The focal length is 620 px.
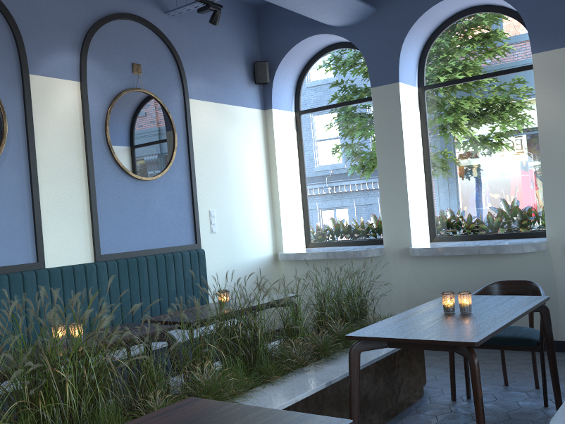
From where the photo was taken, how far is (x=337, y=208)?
24.4 feet

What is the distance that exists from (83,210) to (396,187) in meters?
3.11

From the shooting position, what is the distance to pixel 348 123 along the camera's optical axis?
288 inches

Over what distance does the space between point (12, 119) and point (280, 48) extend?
3.42m

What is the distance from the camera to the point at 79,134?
5244 millimetres

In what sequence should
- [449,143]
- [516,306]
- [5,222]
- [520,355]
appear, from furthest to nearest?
1. [449,143]
2. [520,355]
3. [5,222]
4. [516,306]

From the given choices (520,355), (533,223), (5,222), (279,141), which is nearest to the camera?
(5,222)

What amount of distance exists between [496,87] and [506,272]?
1.88m

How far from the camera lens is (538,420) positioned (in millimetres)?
3908

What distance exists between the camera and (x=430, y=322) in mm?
3454

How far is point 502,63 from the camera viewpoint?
6.28 meters

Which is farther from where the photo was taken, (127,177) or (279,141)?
(279,141)

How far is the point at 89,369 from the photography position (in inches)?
112

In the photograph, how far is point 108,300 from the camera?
5.26 meters

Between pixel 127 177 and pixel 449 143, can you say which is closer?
pixel 127 177

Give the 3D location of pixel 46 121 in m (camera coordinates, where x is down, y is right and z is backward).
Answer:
(-0.72, -1.89, -4.99)

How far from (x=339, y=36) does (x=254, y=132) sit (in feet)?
4.65

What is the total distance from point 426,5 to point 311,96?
6.13 ft

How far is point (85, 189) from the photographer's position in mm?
5249

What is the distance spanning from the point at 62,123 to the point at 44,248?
1.04m

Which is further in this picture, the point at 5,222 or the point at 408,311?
the point at 5,222

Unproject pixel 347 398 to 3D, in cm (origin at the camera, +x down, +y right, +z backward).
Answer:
(110, 38, -367)

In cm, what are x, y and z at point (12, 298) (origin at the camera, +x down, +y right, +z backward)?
(63, -198, -456)
